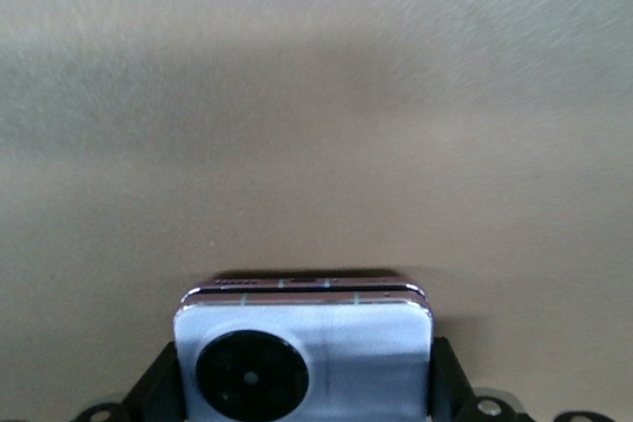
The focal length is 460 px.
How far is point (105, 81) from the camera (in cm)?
12.7
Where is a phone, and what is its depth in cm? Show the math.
Location: (305, 363)
Opposite edges: (180, 367), (428, 367)
Apparent size = 428 - 180 = 248 px
Actual size ≈ 7.2 cm
Depth = focal length · actual size / apparent size = 460 · 7.2 / 248 = 13.4 cm
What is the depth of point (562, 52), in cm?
12.5
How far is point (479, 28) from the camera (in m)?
0.12
